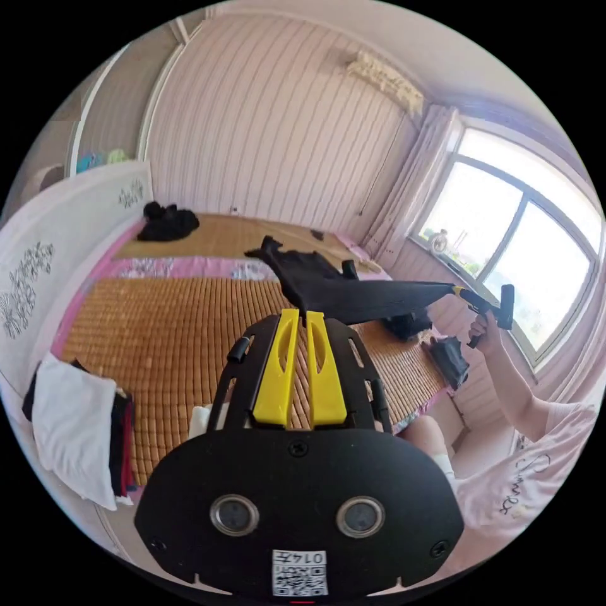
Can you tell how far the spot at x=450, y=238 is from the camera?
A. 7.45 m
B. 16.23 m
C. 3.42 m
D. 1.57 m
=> D. 1.57 m
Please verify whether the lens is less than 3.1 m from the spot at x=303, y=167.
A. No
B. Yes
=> B. Yes
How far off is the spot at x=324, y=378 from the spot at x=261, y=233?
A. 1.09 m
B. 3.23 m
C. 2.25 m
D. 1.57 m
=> D. 1.57 m
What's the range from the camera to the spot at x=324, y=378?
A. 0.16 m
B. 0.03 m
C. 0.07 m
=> C. 0.07 m
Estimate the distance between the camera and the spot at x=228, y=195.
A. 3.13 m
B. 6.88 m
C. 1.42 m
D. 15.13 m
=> C. 1.42 m
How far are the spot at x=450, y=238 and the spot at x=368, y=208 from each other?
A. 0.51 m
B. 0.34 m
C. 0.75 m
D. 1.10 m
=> D. 1.10 m
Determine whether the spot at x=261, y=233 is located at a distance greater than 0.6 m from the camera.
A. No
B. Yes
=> B. Yes
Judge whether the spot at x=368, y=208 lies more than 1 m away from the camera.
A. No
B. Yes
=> B. Yes
